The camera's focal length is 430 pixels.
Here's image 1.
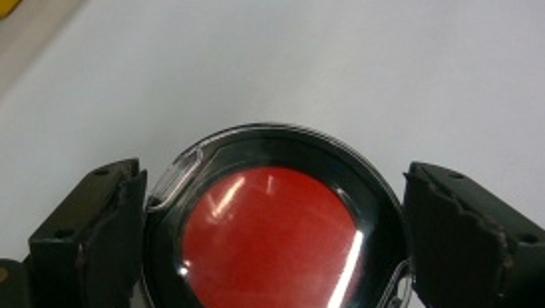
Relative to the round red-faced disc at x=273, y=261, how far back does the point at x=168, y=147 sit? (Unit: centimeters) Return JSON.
{"answer_cm": 7.5}
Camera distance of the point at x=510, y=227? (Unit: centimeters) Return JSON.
{"answer_cm": 7.0}
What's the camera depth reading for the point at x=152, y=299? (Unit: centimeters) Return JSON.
{"answer_cm": 7.7}
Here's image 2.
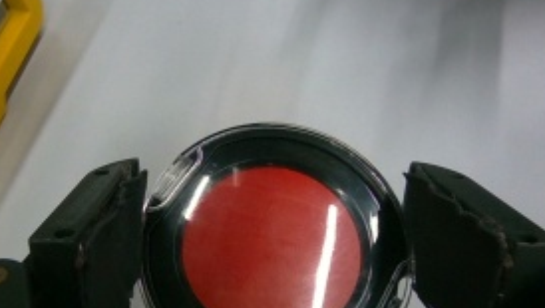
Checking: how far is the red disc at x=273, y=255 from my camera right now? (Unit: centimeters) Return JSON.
{"answer_cm": 8.4}
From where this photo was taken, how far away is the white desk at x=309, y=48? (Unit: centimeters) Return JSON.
{"answer_cm": 29.1}
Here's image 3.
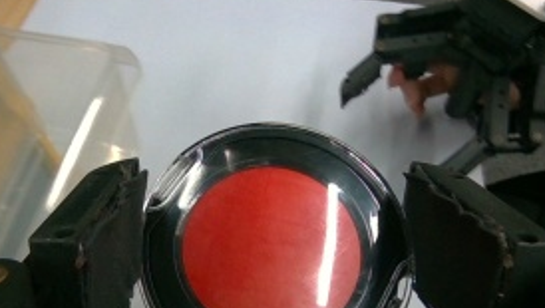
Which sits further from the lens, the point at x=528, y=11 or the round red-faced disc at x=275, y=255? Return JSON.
{"answer": "point at x=528, y=11"}
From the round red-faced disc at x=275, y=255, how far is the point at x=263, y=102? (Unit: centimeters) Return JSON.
{"answer_cm": 35.9}
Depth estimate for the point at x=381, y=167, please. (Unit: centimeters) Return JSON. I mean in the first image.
{"answer_cm": 16.1}
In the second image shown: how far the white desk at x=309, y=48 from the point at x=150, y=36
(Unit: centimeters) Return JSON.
{"answer_cm": 10.8}
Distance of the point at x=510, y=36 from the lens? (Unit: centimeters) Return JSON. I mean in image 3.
{"answer_cm": 29.1}
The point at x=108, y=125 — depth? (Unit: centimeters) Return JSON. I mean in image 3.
{"answer_cm": 19.0}
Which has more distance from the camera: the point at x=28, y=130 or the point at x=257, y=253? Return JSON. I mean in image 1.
{"answer": "point at x=28, y=130"}
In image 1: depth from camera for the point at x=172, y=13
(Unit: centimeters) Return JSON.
{"answer_cm": 18.8}
